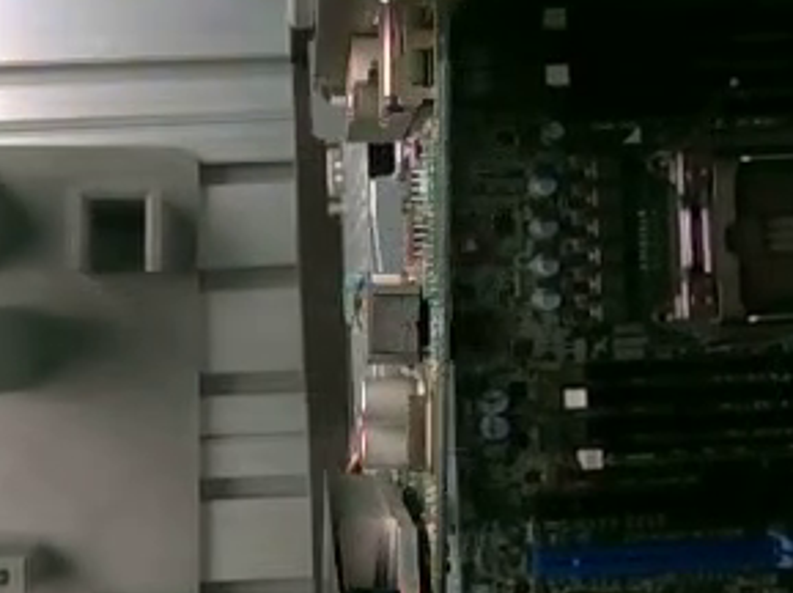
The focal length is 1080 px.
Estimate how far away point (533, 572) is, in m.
0.397
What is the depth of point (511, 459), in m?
0.397
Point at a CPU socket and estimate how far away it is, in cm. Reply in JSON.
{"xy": [783, 223], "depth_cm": 39.6}
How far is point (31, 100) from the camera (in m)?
0.409
